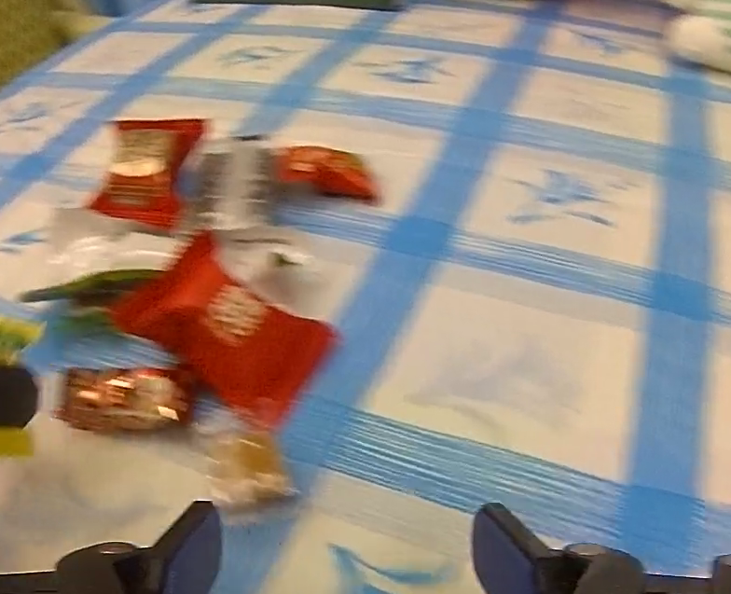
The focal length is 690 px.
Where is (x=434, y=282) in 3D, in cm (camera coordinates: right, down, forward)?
(2.8, -0.6, 28.4)

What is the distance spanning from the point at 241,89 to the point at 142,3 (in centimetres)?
102.9

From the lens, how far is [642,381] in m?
0.24

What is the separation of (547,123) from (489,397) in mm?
206

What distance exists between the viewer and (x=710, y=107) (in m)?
0.40

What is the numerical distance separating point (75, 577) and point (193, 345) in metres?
0.15

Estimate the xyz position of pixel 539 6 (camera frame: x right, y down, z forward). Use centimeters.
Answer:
(14.9, -24.9, 55.3)

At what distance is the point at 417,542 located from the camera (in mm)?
195

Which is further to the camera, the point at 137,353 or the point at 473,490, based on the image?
the point at 137,353

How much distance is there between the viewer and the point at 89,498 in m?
0.21

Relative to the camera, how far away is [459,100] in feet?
1.34

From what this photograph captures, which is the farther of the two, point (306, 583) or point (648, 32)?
point (648, 32)

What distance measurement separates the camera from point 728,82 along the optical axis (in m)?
0.43

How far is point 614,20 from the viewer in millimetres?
525

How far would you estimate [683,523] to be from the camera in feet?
0.63

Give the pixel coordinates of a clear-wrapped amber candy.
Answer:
(250,466)

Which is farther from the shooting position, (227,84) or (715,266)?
(227,84)

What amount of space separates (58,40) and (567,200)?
117.8 centimetres
